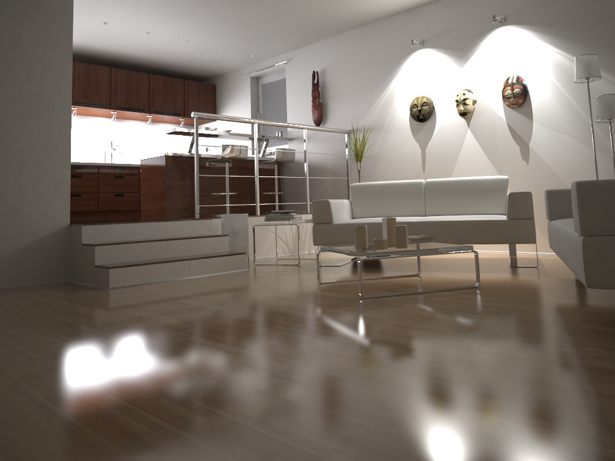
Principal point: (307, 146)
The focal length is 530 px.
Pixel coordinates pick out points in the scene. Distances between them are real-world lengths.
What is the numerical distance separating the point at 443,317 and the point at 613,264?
769 mm

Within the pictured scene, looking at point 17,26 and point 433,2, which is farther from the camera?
point 433,2

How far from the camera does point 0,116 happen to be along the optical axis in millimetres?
3987

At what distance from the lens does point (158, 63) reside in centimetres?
812

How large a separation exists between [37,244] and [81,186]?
3.37 m

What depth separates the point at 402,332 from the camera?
212 centimetres

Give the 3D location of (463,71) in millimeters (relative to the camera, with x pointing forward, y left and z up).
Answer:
(5686, -1692, 814)

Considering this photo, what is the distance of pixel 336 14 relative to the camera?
6.30 meters

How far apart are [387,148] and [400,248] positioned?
10.8 ft

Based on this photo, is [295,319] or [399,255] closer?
[295,319]

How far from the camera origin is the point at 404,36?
20.6ft

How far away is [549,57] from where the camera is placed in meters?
5.04

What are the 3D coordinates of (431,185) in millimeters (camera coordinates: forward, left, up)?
(4858, -1146, -358)

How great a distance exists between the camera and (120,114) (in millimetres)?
8061

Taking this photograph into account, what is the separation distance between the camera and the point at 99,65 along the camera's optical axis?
807 centimetres

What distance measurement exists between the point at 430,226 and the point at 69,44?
10.9 feet

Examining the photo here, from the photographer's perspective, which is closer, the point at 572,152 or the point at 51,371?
the point at 51,371

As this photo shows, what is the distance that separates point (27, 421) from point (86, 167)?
21.2 ft

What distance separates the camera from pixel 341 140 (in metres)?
6.90

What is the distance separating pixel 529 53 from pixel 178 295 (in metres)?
4.00

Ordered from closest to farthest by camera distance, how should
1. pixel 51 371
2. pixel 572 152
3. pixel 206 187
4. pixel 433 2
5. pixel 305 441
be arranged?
pixel 305 441 → pixel 51 371 → pixel 572 152 → pixel 433 2 → pixel 206 187

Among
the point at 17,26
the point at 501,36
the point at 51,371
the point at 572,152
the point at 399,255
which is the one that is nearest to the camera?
the point at 51,371

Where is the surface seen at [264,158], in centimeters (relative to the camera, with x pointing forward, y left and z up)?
(741, 61, -17)
